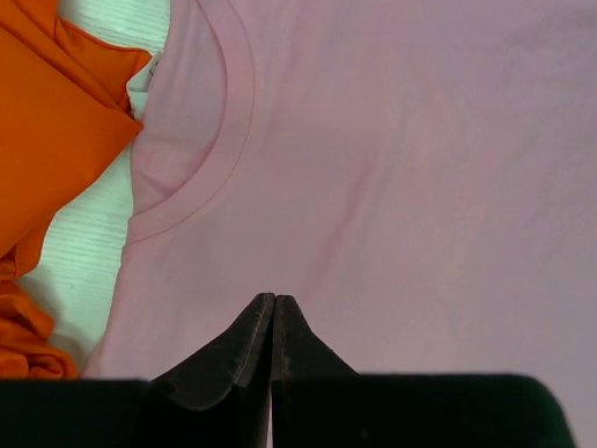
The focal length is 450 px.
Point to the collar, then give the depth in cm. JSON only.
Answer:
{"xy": [230, 104], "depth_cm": 28.3}

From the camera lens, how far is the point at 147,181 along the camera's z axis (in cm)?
28.1

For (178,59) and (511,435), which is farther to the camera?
(178,59)

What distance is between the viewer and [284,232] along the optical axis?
31.5cm

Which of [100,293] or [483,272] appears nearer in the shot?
[100,293]

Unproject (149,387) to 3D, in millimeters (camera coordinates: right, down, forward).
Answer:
(-11, 12, 33)

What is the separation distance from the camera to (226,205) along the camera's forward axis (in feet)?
0.977

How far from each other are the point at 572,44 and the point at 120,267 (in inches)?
13.70

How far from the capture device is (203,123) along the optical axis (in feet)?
0.924

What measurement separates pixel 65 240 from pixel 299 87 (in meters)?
0.179

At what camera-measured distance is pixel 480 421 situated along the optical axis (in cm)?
3.2

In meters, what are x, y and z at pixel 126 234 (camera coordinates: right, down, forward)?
(-0.108, 0.007, 0.283)

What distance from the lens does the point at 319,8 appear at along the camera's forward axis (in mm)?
284

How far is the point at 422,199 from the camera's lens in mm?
334

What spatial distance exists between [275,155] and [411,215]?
0.111m

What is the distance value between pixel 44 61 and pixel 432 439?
0.828 ft

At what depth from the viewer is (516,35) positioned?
319 millimetres

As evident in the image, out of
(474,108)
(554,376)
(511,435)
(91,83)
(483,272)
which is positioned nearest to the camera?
(511,435)
